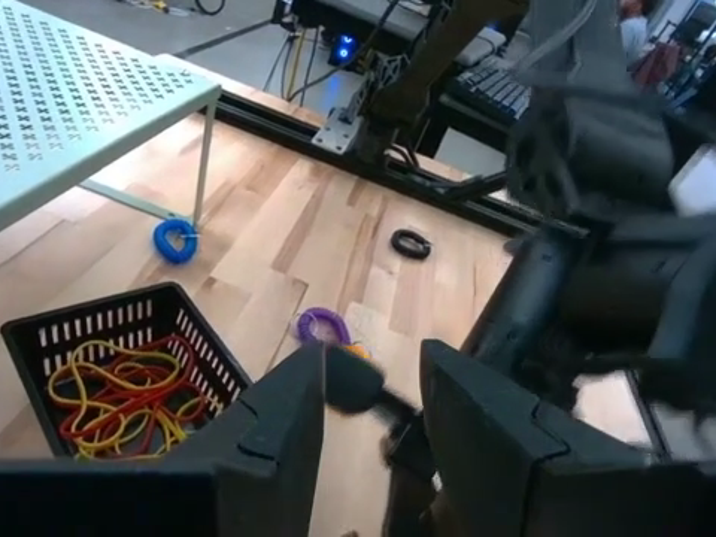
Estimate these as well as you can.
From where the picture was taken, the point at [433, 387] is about 10 centimetres away.
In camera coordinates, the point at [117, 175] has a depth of 52 centimetres.
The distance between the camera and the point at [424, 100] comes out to 62 centimetres.
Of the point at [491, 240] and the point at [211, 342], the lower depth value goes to the point at [211, 342].
